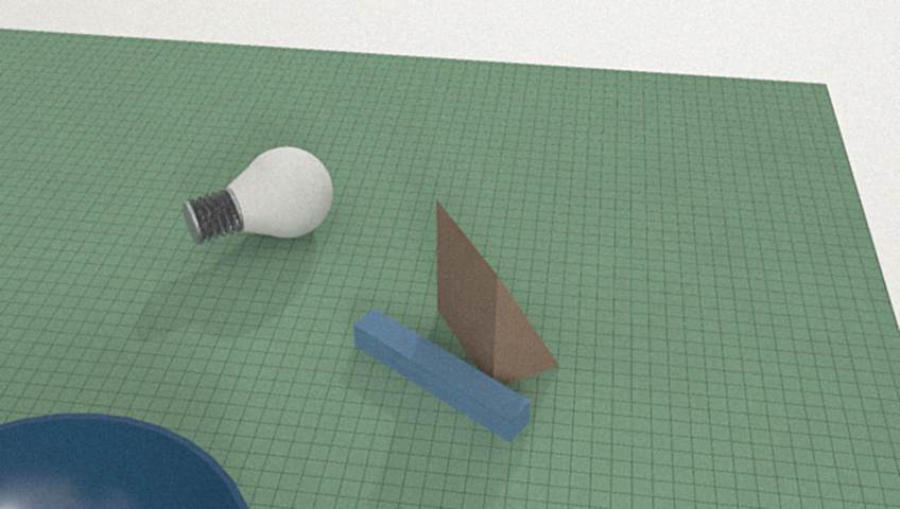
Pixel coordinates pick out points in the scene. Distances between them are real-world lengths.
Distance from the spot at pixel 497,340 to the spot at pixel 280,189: 157 mm
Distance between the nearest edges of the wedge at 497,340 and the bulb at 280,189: 85 mm
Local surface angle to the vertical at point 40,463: 24°
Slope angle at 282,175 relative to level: 33°
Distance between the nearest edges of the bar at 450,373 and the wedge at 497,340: 6 mm
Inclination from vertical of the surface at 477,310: 0°
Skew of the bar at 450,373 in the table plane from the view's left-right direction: 40°
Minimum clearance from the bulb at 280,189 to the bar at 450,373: 76 mm
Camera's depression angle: 39°
